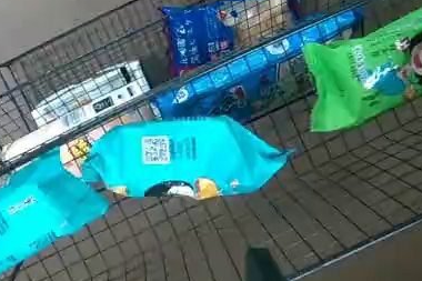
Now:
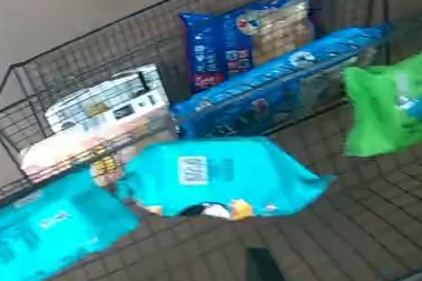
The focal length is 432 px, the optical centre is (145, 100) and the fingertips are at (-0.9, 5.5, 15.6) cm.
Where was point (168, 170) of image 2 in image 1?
[131, 151]
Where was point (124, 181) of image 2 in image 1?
[88, 163]
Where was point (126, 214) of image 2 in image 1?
[96, 199]
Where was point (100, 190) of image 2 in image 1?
[70, 175]
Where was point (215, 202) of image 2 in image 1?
[179, 181]
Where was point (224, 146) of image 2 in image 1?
[188, 125]
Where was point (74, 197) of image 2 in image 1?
[43, 181]
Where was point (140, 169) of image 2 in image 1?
[103, 150]
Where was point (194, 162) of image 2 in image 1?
[157, 142]
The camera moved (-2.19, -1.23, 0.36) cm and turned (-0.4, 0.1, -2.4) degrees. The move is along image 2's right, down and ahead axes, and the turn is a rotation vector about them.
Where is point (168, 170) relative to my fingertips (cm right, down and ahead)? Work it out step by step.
Match in image 1: (131, 151)
Lens distortion: small
With the camera's turn undone = (131, 151) rotated by (0.4, -0.1, 2.4) degrees = (128, 147)
Parallax in x = 128 - 168 = -40 px
Pixels from centre = 128 - 145 = -17 px
Depth = (focal length * move right - pixels from centre * move ahead) / parallax = (432 * (-2.19) - (-17) * 0.36) / (-40) = (-946.08 - (-6.12)) / (-40) = -939.96 / (-40) = 23.5 cm
Right of the camera = (x - centre x) * depth / focal length = (168 - 145) * 23.5 / 432 = 1.3 cm
Down from the camera = (y - centre y) * depth / focal length = (170 - 100) * 23.5 / 432 = 3.8 cm
Offset = (right, down, depth) - fingertips = (1.3, 3.8, 23.5) - (-0.9, 5.5, 15.6) = (2.2, -1.7, 7.9) cm
Between the fingers? no
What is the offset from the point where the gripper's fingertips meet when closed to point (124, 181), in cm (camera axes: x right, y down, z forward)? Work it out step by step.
Match in image 1: (88, 163)
Lens distortion: small
With the camera's turn undone = (88, 163) rotated by (0.4, -0.1, 2.4) degrees = (85, 157)
Parallax in x = 85 - 124 = -39 px
Pixels from centre = 85 - 145 = -60 px
Depth = (focal length * move right - pixels from centre * move ahead) / parallax = (432 * (-2.19) - (-60) * 0.36) / (-39) = (-946.08 - (-21.6)) / (-39) = -924.48 / (-39) = 23.7 cm
Right of the camera = (x - centre x) * depth / focal length = (124 - 145) * 23.7 / 432 = -1.2 cm
Down from the camera = (y - centre y) * depth / focal length = (181 - 100) * 23.7 / 432 = 4.4 cm
Offset = (right, down, depth) - fingertips = (-1.2, 4.4, 23.7) - (-0.9, 5.5, 15.6) = (-0.3, -1.1, 8.1) cm
Between the fingers? no
